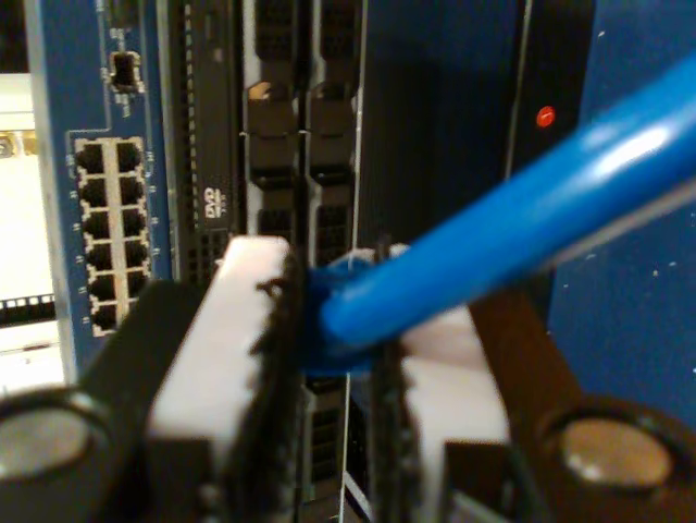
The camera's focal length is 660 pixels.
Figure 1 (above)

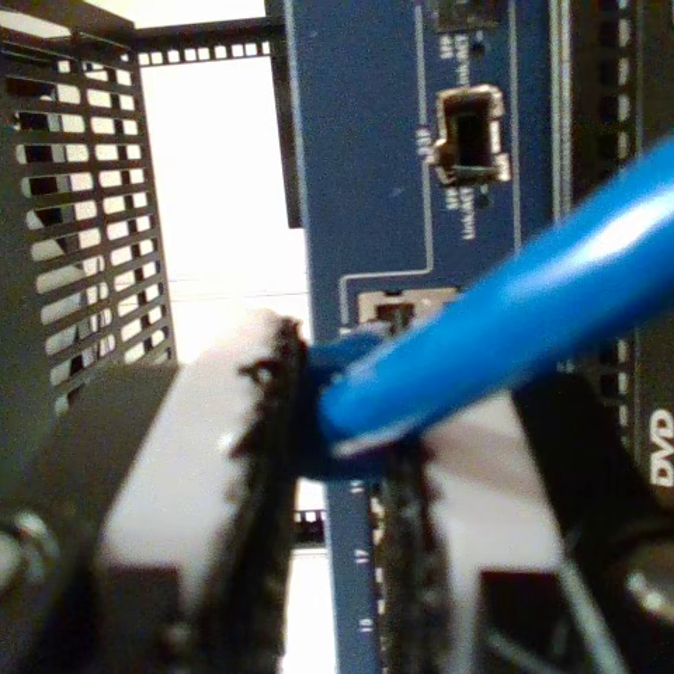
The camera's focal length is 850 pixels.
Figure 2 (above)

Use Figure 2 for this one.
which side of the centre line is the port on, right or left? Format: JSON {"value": "right"}
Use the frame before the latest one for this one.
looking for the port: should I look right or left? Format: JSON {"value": "left"}
